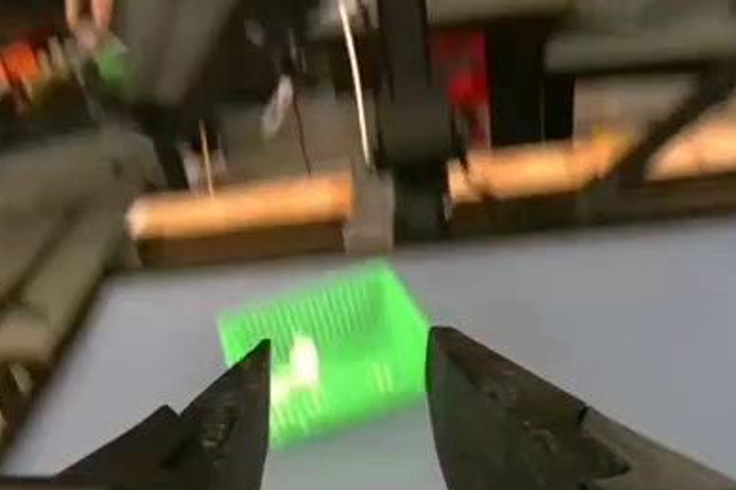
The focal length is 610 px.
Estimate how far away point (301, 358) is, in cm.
52.1
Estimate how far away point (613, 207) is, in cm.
58.1
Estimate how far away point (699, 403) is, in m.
0.404
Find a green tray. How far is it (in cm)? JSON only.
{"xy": [347, 326], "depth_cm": 53.8}
